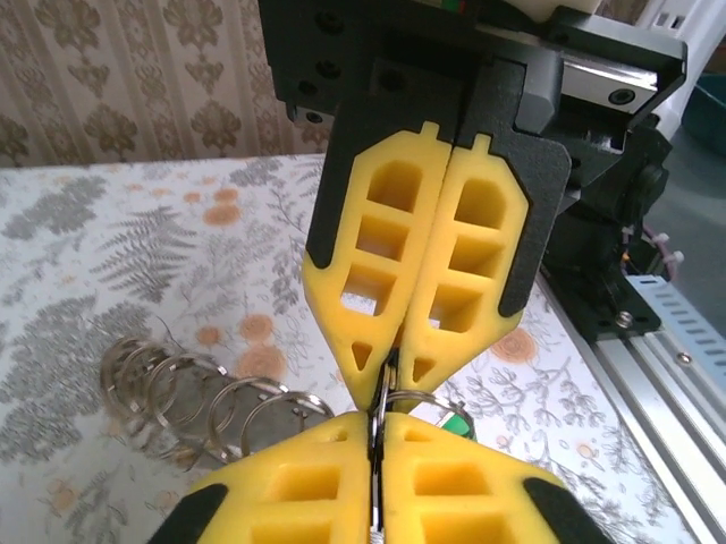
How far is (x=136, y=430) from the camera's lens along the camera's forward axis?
29.8cm

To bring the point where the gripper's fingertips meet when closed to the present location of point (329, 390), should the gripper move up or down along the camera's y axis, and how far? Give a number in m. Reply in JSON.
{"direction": "down", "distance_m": 0.052}

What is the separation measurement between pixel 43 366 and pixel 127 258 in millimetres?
129

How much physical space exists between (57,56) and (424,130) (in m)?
0.63

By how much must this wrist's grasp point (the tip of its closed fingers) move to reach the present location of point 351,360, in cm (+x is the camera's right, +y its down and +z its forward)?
(-0.5, -1.5, 0.5)

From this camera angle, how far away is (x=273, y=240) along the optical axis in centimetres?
45.8

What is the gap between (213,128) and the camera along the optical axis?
2.020 ft

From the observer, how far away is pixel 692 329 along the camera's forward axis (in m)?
0.38

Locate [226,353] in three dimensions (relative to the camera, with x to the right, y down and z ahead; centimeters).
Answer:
(-11.1, 6.4, 34.9)

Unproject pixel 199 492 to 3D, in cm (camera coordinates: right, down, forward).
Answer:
(-2.4, 3.1, 6.3)

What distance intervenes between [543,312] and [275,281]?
24.4 centimetres

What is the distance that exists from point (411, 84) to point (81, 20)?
1.940 ft

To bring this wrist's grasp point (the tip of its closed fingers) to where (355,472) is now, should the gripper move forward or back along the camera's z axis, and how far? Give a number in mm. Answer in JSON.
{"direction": "back", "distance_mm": 27}

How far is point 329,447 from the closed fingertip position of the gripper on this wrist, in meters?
0.02

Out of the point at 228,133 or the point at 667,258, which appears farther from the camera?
the point at 228,133

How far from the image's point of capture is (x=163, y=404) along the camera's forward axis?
31.2 cm

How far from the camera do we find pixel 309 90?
126 mm

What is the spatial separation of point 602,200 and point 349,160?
0.32m

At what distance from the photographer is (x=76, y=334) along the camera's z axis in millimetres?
359

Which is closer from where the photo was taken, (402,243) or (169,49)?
(402,243)

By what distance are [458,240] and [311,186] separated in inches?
18.03

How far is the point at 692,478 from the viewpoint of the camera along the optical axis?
281 millimetres

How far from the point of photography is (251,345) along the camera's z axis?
0.35 metres

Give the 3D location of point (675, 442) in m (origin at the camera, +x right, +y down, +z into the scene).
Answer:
(0.212, 0.117, 0.300)

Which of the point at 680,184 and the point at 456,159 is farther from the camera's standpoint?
the point at 680,184

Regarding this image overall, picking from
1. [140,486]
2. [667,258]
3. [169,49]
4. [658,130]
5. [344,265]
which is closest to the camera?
[344,265]

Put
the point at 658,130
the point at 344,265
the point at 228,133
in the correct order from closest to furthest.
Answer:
the point at 344,265, the point at 658,130, the point at 228,133
